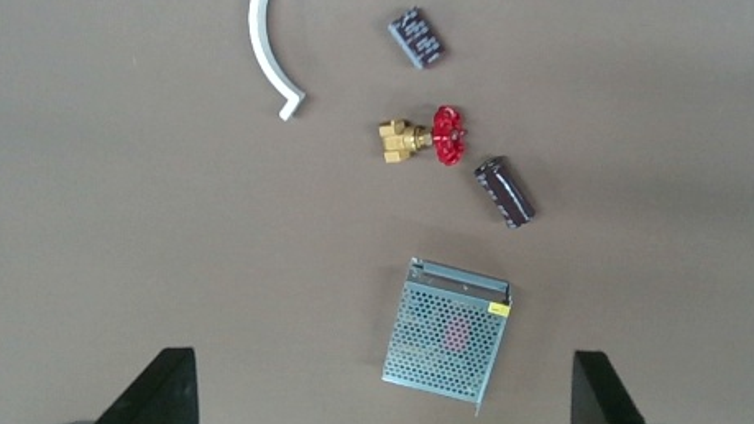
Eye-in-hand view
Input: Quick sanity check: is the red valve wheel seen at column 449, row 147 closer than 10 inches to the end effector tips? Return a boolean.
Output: false
